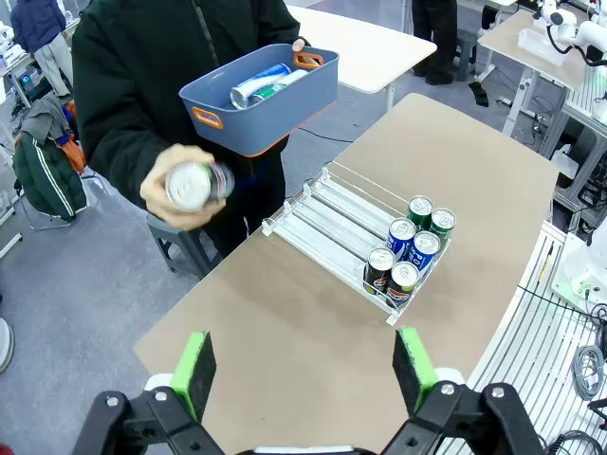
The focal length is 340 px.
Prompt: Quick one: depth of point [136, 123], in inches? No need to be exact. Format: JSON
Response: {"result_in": 23}

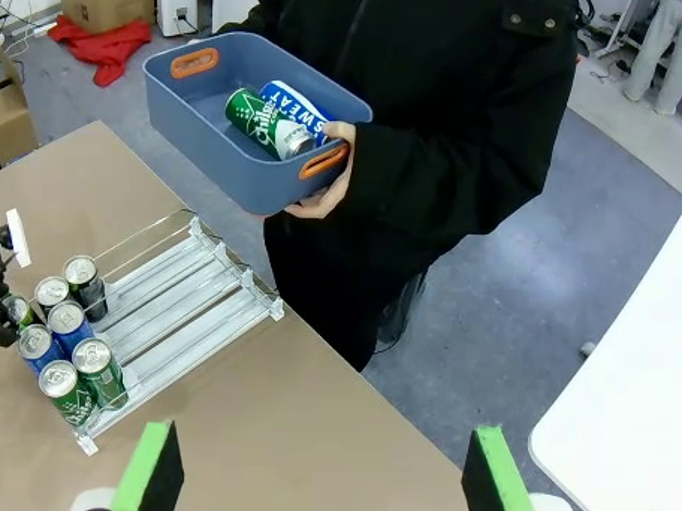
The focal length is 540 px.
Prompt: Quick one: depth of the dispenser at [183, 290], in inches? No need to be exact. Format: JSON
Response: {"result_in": 34}

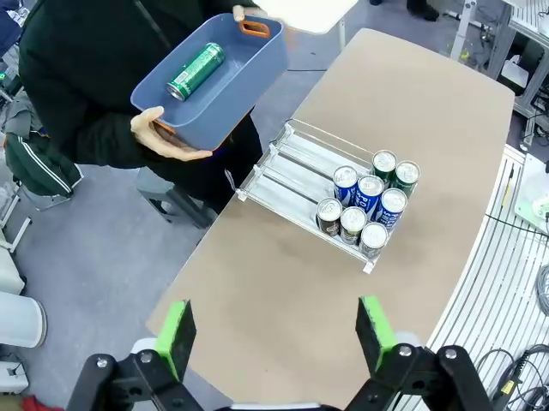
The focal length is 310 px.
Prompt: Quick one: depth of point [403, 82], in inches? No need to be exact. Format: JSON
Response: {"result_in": 33}

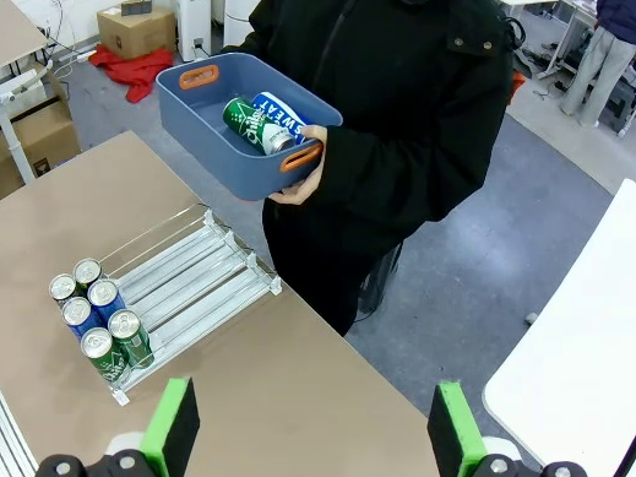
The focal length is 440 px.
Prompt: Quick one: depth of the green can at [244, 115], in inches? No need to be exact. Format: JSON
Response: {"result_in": 27}

